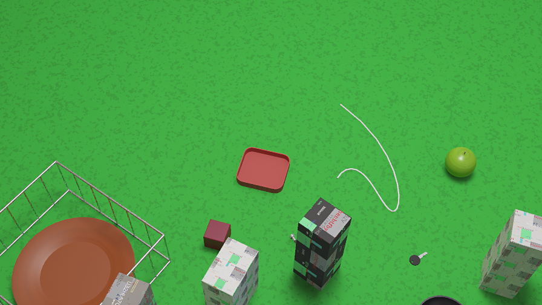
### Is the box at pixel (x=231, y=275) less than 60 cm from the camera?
No.

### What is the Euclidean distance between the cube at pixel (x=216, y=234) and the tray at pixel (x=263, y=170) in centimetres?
22 cm.

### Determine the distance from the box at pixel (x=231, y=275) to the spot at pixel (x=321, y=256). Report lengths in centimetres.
17 cm.

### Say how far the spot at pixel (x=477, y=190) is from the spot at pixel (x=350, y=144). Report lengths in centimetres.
31 cm.

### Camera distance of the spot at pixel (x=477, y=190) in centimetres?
149 cm.

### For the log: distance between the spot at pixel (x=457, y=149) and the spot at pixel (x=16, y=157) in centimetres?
102 cm.

